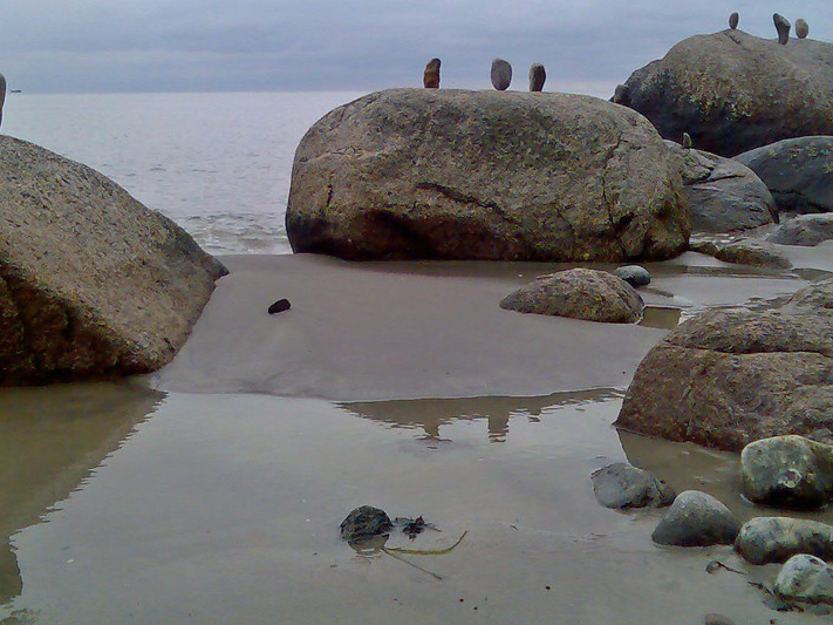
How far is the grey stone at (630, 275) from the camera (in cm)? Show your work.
Edges: (620, 266), (647, 285)
Real size ≈ 23.5 cm
Apparent size = √((647 - 620)² + (285 - 266)²) = 33 px
Focal length ≈ 950 px
Distance = focal length · real size / apparent size = 950 · 23.5 / 33 = 676.5 cm
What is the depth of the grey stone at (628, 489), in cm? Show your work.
Edges: (594, 495), (674, 490)
Real size ≈ 26.8 cm
Apparent size = √((674 - 594)² + (495 - 490)²) = 80 px
Distance = focal length · real size / apparent size = 950 · 26.8 / 80 = 318.2 cm
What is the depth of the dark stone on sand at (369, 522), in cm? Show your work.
Edges: (338, 531), (391, 518)
Real size ≈ 16.6 cm
Apparent size = √((391 - 338)² + (531 - 518)²) = 55 px
Distance = focal length · real size / apparent size = 950 · 16.6 / 55 = 286.7 cm
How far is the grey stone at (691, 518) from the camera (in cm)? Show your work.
Edges: (655, 527), (739, 527)
Real size ≈ 25.4 cm
Apparent size = 739 - 655 = 84 px
Distance = focal length · real size / apparent size = 950 · 25.4 / 84 = 287.3 cm
